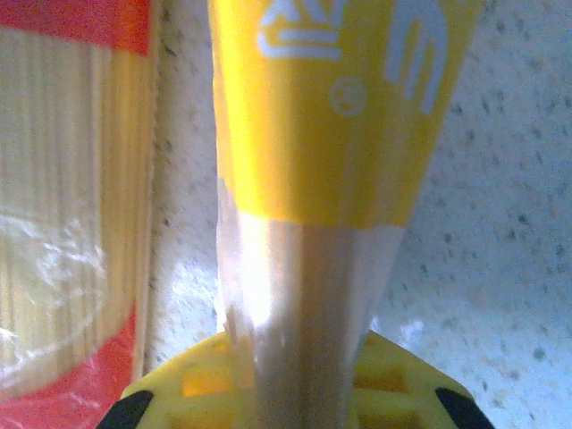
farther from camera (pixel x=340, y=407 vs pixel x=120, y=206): Pixel x=120, y=206
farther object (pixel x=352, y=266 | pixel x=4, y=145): Pixel x=4, y=145
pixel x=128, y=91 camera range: 9.2 centimeters
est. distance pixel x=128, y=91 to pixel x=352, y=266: 7.4 centimeters
